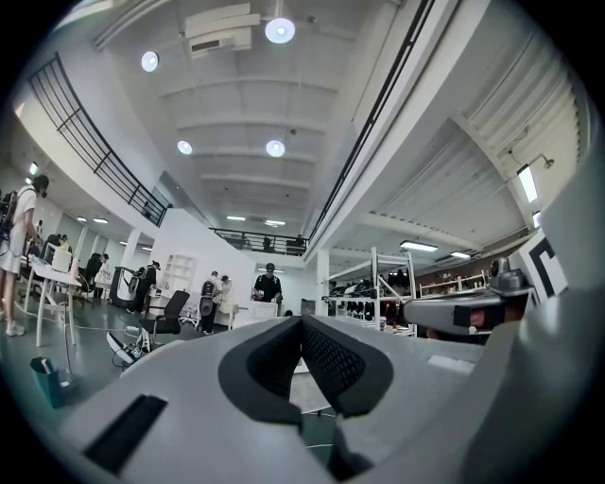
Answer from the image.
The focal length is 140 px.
| distance camera to the spot at (x=178, y=261) | 3.6m. |
| distance camera to the spot at (x=243, y=290) | 3.9m. |
| distance camera to the spot at (x=213, y=130) | 3.8m. |
| distance camera to the spot at (x=349, y=225) | 2.4m. |
